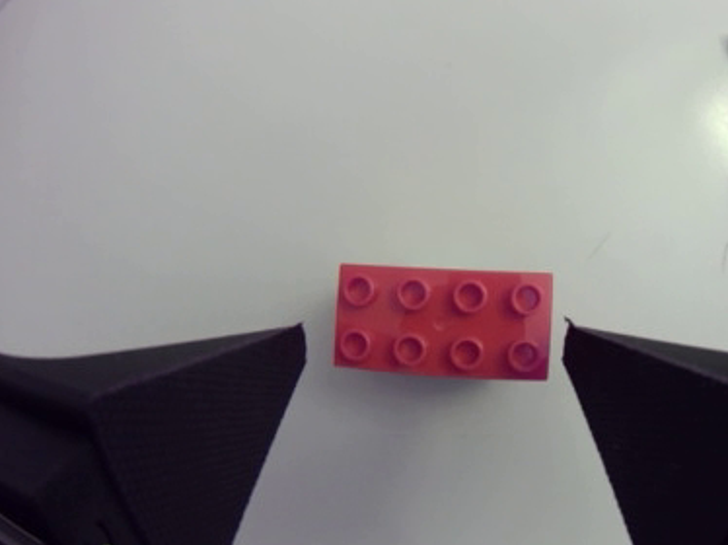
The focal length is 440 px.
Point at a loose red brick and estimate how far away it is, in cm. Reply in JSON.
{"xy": [442, 318], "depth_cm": 12.5}
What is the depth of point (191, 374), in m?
0.06
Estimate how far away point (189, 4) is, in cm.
22.5
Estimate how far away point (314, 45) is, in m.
0.20
